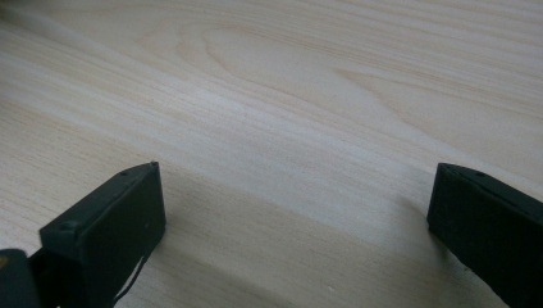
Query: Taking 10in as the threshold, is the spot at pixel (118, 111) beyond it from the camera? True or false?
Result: False
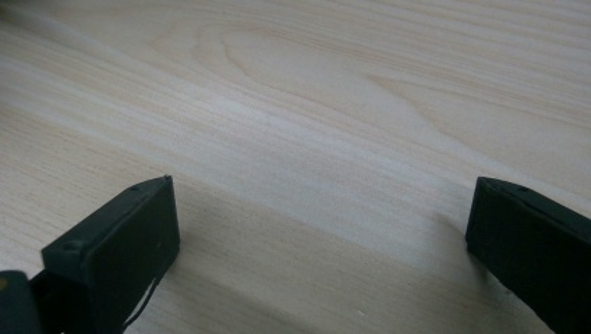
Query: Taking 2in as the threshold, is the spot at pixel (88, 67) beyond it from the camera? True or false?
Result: True
